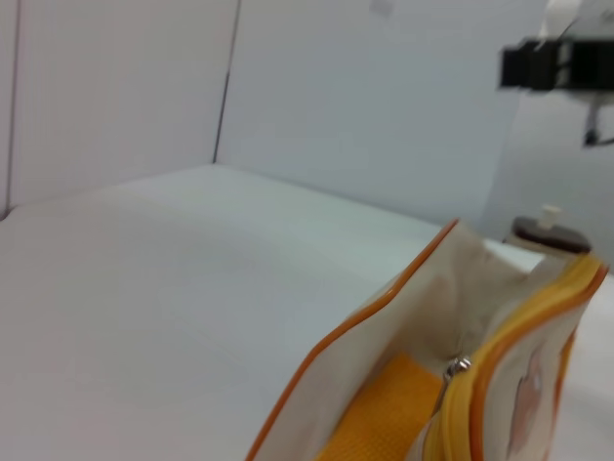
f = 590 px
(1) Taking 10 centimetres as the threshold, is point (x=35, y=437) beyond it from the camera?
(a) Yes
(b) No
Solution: a
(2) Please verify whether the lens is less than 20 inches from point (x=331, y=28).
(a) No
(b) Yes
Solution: a
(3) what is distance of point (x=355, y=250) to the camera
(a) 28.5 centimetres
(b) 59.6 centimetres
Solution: b
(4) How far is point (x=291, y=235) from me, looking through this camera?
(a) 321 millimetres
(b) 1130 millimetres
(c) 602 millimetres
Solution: c
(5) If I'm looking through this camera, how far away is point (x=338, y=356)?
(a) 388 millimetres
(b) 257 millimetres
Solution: b
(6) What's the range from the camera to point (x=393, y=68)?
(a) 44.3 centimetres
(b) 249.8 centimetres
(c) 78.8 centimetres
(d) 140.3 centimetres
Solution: c
